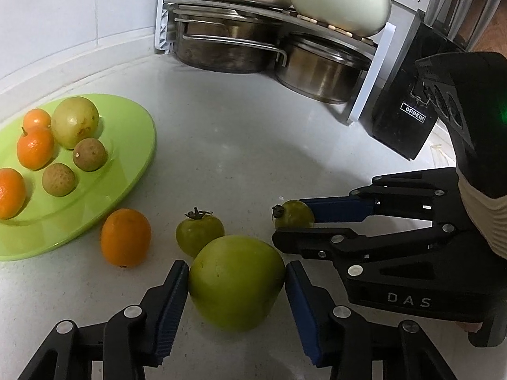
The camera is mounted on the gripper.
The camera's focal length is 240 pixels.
Q: Facing the camera, which way do I nudge the large green fruit at (238, 273) so it gets nearer the black knife block at (404, 119), my left or right?
A: Left.
Q: Moving the black knife block at (404, 119) and the large green fruit at (238, 273) only sideways so that one eclipses the other as seen from the camera, which does the eclipsing, the large green fruit at (238, 273) or the black knife block at (404, 119)?
A: The large green fruit.
Q: If you numbered the black knife block at (404, 119) and the large green fruit at (238, 273) from left to right, which would get number 1: the black knife block at (404, 119) or the large green fruit at (238, 273)?
A: The large green fruit.
Q: Tapping the green plate at (47, 222) on its right edge sends it which way, toward the centre or away from the centre of the image?
A: Away from the centre.
